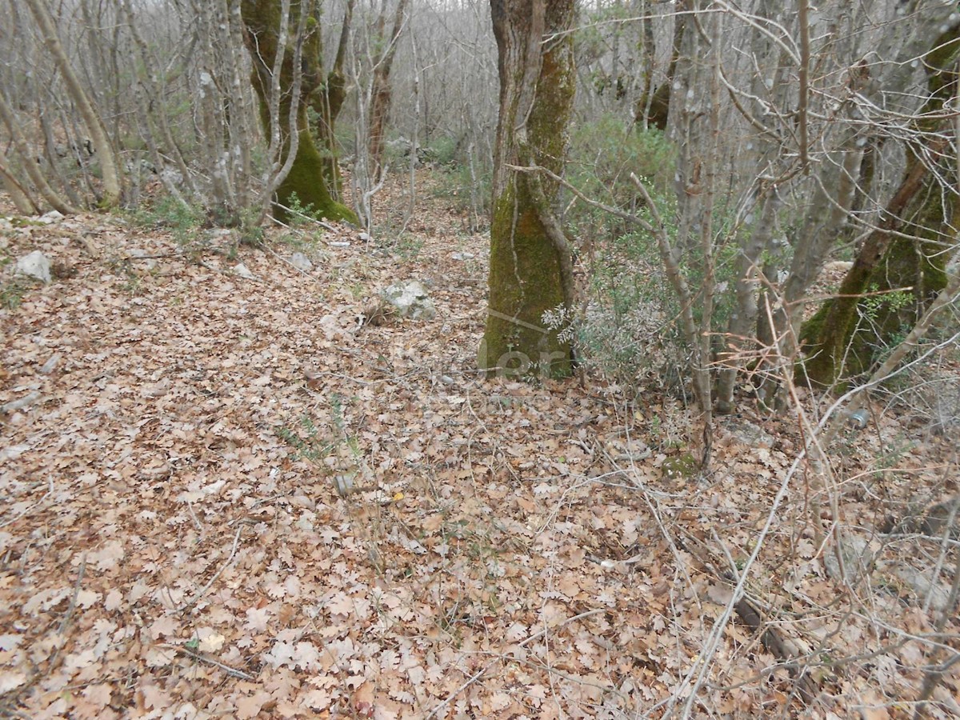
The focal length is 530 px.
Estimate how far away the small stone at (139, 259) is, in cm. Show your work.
Endpoints: (126, 257), (157, 261)
True size ≈ 37.9 cm
Apparent size = sqrt((157 - 126)^2 + (261 - 257)^2) = 31 px
Distance from the camera = focal length * true size / apparent size = 530 * 37.9 / 31 = 648.0 cm
